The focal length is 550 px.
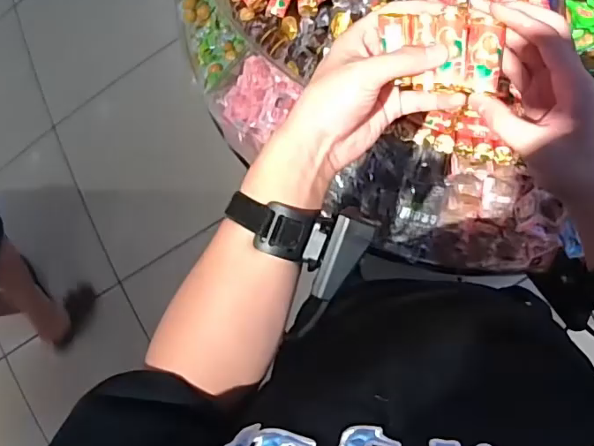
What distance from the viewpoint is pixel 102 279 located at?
5.426 ft

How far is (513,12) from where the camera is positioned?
326 mm

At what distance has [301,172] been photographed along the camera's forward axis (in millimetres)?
383

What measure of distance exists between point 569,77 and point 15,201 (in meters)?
1.841

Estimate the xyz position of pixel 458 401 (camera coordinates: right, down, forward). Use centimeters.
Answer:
(9.4, 10.7, 30.1)

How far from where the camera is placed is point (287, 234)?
381 mm

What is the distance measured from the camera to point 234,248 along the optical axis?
38.2cm

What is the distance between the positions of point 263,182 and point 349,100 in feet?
0.272

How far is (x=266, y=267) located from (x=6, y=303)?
4.294 feet

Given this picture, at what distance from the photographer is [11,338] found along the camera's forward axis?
1583mm

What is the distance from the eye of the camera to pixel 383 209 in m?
0.868

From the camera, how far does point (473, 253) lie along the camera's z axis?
0.862m

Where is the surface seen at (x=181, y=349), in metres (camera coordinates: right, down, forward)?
(-0.084, 0.090, 0.378)

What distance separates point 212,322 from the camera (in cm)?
37.7

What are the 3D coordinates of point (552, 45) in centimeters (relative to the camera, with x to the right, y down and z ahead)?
(16.9, -11.7, 31.9)
